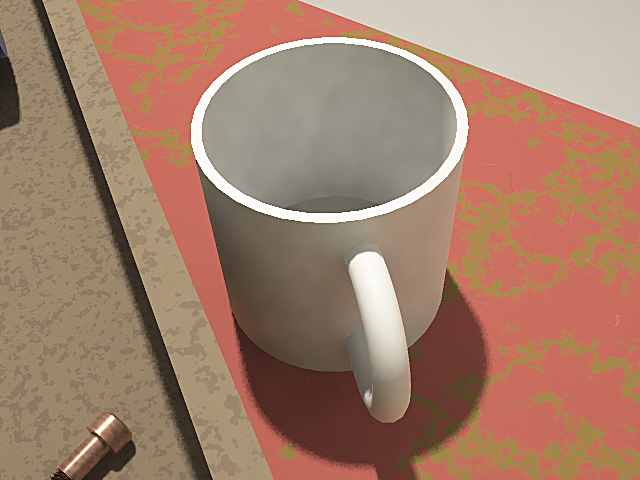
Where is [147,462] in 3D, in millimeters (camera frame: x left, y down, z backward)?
(52, 68, -217)

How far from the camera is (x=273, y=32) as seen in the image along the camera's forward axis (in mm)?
362

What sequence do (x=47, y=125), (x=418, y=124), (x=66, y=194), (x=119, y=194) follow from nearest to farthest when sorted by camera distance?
(x=119, y=194) → (x=418, y=124) → (x=66, y=194) → (x=47, y=125)

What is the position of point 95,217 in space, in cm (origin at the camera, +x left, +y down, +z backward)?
(8.9, -0.9, -28.2)

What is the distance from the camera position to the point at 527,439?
22.0cm

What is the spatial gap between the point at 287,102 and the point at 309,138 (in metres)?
0.020

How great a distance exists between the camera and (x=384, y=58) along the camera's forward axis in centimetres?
22.6

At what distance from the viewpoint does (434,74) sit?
0.215 metres

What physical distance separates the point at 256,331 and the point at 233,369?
16mm

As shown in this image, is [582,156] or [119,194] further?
[582,156]

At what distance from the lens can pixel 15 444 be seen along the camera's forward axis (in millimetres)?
222

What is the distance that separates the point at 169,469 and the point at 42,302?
0.272 ft

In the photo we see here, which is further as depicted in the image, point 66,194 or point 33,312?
point 66,194

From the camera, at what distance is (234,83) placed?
0.222 meters

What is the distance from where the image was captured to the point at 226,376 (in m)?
0.153

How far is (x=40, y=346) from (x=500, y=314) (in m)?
0.159

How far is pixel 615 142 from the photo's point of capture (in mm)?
302

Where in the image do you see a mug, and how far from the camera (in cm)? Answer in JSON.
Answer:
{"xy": [334, 160], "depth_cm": 26.7}
